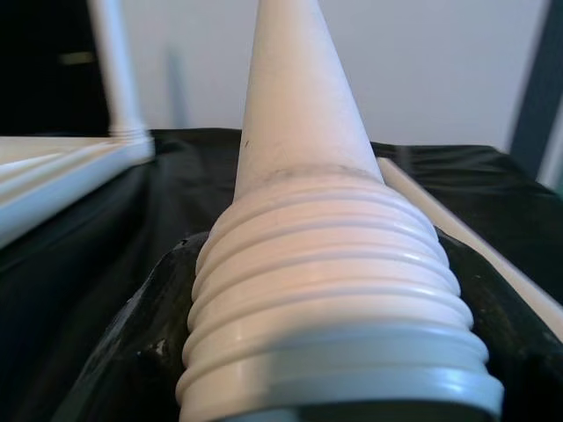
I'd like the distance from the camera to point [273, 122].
82 millimetres or so.

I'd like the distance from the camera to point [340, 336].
55 millimetres or so.

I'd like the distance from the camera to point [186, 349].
58 millimetres or so.

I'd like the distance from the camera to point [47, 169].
398 millimetres or so.

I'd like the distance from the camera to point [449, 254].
71 millimetres or so.

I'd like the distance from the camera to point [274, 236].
57 millimetres or so.

